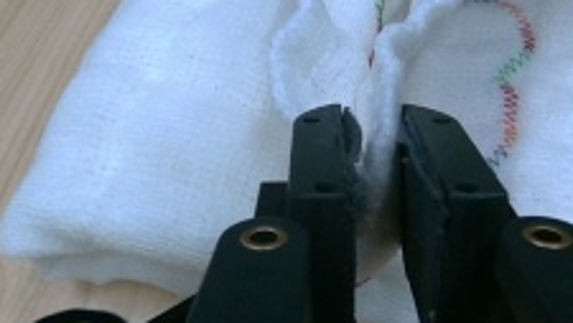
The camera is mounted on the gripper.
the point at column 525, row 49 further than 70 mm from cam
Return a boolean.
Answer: true
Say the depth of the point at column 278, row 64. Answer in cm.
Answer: 10.7 cm
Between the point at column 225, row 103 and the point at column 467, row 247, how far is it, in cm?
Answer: 7.2 cm
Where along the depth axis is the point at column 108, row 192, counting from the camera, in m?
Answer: 0.124 m
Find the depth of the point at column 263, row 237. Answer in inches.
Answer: 3.0 in
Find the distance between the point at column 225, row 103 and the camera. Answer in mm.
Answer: 131 mm
